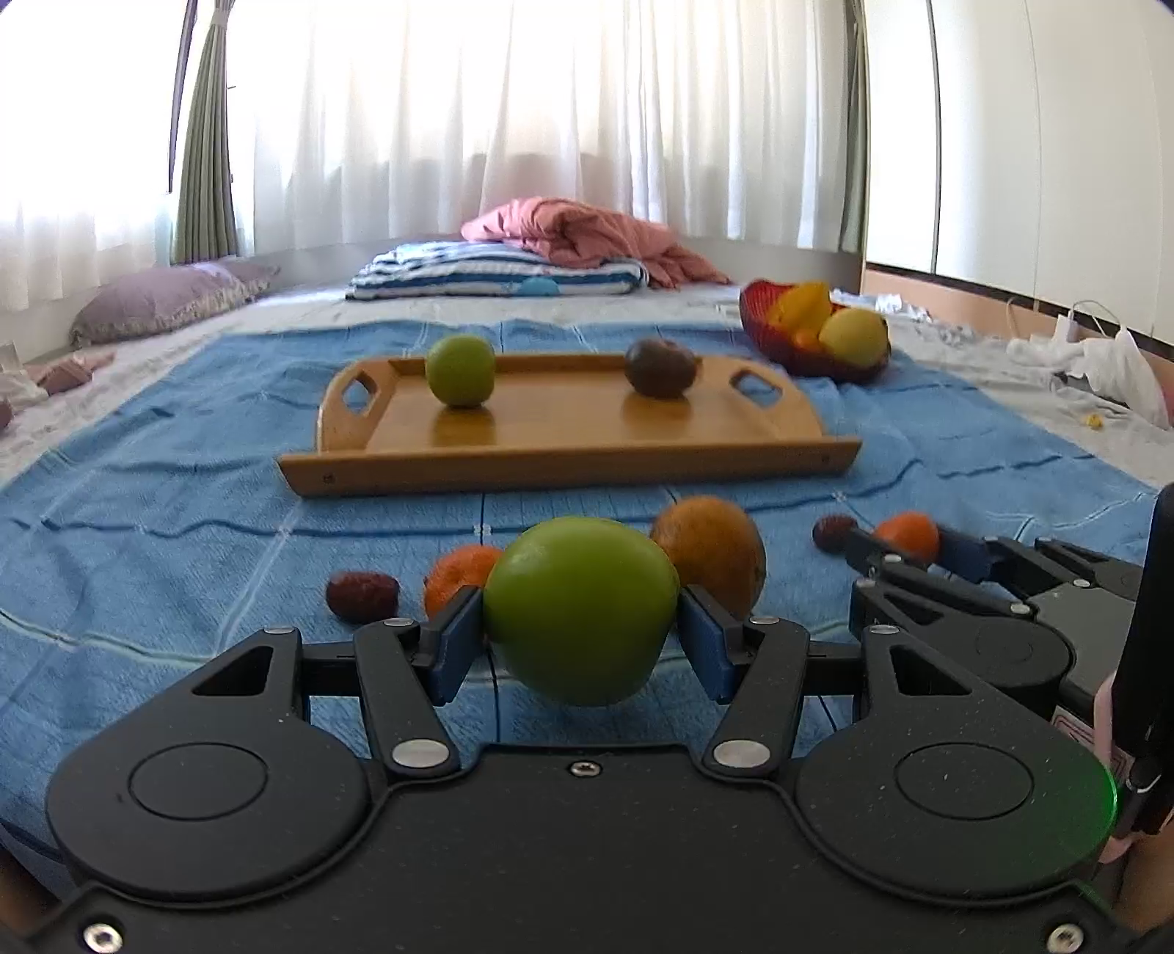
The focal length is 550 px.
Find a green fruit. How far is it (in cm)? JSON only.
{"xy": [461, 371], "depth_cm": 39.4}
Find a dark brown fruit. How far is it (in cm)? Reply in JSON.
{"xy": [661, 368], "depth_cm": 45.0}
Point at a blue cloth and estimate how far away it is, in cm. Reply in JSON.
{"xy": [184, 514], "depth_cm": 26.0}
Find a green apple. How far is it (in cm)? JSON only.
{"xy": [580, 621], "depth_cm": 12.5}
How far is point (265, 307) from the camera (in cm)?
116.9
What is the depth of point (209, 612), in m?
0.184
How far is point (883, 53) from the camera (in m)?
1.222
